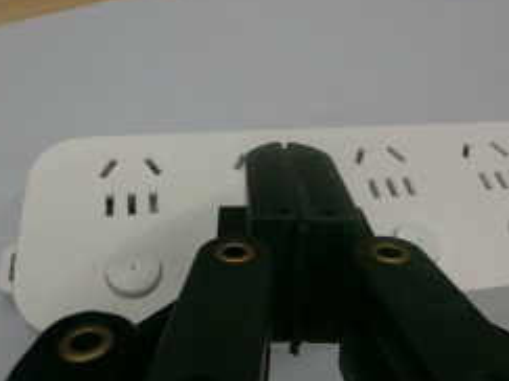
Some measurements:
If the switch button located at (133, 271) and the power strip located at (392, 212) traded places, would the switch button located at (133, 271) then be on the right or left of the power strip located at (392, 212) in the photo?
Right.

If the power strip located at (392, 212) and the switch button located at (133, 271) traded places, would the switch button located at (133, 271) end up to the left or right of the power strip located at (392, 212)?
Right.

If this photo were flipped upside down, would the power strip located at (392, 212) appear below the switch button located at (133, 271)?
Yes.

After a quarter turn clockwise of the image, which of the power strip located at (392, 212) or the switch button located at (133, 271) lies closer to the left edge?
The switch button.

